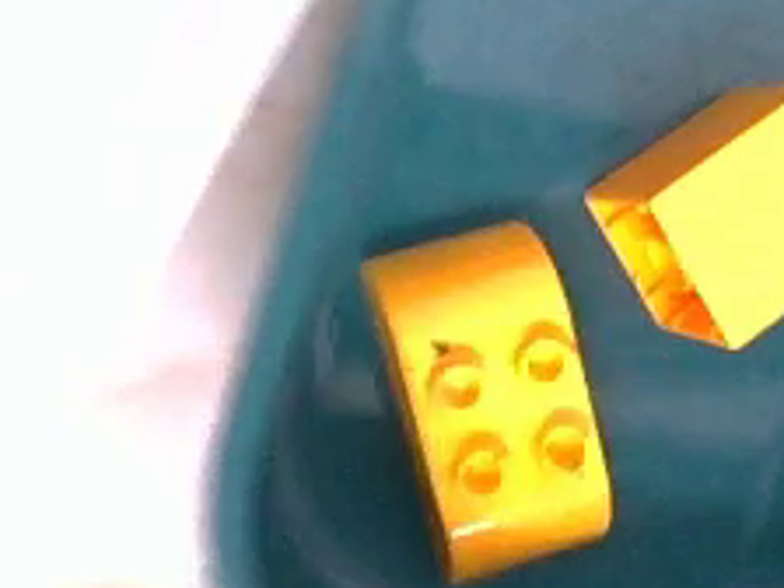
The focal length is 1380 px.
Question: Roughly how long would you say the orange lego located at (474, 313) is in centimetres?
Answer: approx. 5.9 cm

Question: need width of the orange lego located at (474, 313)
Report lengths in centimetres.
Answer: approx. 3.2 cm

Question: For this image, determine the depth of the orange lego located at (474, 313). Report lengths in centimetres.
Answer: approx. 24.3 cm

